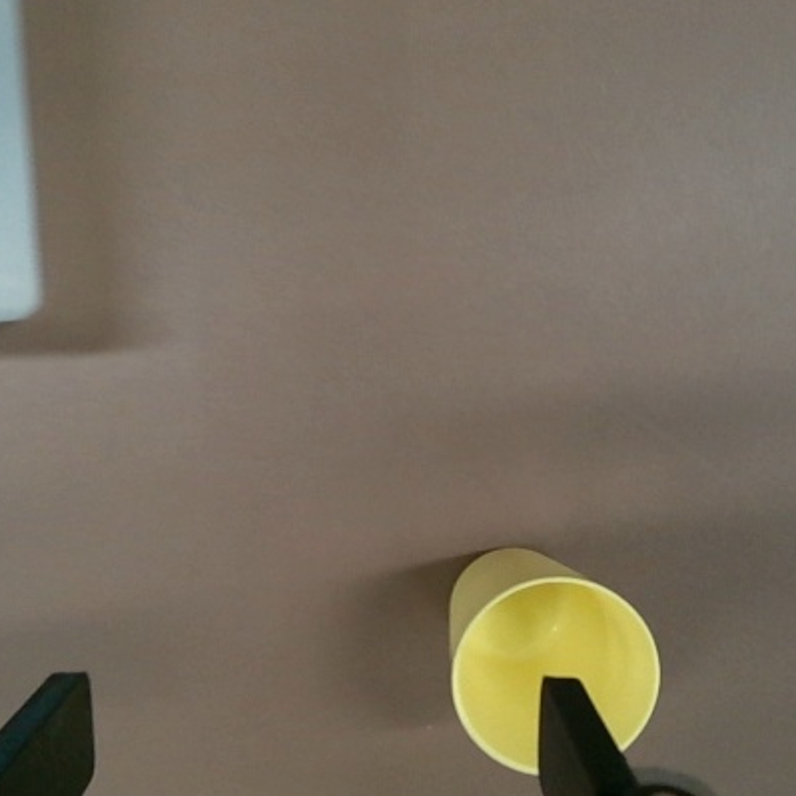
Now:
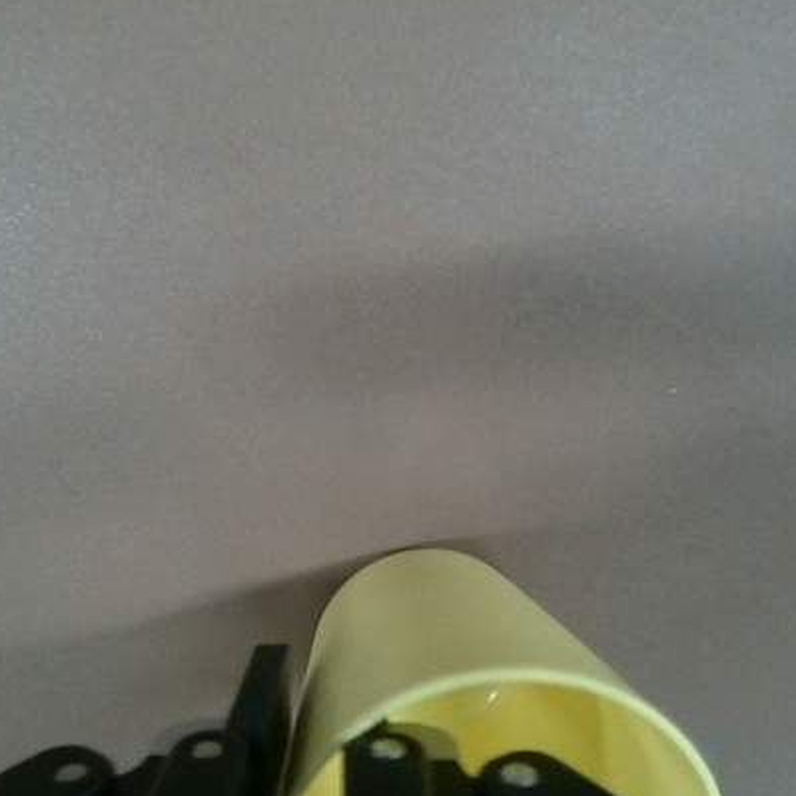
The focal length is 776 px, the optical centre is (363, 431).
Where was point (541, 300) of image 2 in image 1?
[574, 415]
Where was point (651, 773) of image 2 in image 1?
[620, 647]
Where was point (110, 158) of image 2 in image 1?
[356, 335]
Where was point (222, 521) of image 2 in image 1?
[396, 526]
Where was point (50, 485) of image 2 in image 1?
[307, 501]
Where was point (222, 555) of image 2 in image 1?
[394, 545]
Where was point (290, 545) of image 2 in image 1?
[432, 542]
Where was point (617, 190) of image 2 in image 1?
[616, 359]
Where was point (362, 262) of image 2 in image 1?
[480, 391]
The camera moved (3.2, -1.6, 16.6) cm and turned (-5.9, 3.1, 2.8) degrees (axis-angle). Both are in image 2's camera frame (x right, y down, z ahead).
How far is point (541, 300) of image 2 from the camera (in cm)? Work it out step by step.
Match in image 1: (574, 415)
Lens distortion: small
Without the rotation = (574, 415) rotated by (5.9, -3.1, -2.8) degrees = (528, 326)
Parallax in y = 326 - 300 = 26 px
Pixels from centre = 326 - 431 = -105 px
Depth = (focal length * move down - pixels from centre * move ahead) / parallax = (776 * (-1.6) - (-105) * 16.6) / 26 = (-1241.6 - (-1743)) / 26 = 501.4 / 26 = 19.3 cm
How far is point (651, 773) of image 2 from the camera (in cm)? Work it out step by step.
Match in image 1: (620, 647)
Lens distortion: small
Without the rotation = (620, 647) rotated by (5.9, -3.1, -2.8) degrees = (577, 549)
Parallax in y = 549 - 773 = -224 px
Pixels from centre = 549 - 431 = 118 px
Depth = (focal length * move down - pixels from centre * move ahead) / parallax = (776 * (-1.6) - 118 * 16.6) / (-224) = (-1241.6 - 1958.8) / (-224) = -3200.4 / (-224) = 14.3 cm
